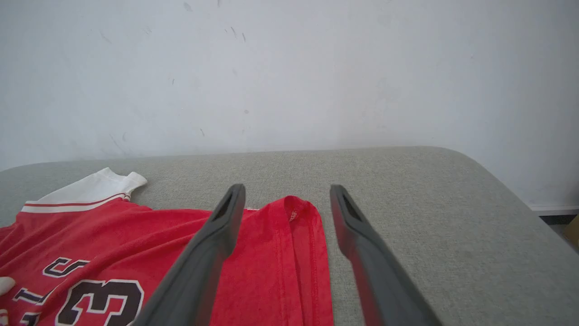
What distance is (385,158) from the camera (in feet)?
1.285

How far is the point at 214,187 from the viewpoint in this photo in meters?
0.342

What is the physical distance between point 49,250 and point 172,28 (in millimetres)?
421

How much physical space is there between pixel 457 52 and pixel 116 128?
0.820 meters

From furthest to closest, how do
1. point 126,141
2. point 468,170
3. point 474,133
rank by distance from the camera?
point 126,141 > point 474,133 > point 468,170

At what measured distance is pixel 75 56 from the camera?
1.590 ft

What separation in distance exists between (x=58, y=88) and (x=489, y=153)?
1.092 m

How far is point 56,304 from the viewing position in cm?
19.4

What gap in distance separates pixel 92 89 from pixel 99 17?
0.581 feet

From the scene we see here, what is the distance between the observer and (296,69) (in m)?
0.472

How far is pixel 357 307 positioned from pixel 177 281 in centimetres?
17.8

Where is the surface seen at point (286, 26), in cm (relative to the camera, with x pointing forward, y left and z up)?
(42.6, 0.5, 26.1)

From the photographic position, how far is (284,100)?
51.2 cm

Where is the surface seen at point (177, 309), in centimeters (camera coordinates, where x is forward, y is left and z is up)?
(5.5, 2.8, -3.7)

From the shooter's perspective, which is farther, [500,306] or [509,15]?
[509,15]

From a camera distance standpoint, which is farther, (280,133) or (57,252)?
(280,133)

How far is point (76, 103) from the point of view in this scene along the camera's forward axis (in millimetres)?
555

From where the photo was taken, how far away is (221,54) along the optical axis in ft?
1.523

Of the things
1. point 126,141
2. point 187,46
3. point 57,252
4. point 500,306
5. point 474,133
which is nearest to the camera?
point 500,306

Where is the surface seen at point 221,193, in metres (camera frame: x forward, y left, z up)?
(0.326, 0.098, -0.046)

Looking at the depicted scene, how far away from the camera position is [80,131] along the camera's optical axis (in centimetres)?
60.6

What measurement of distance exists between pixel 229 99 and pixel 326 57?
0.775 ft
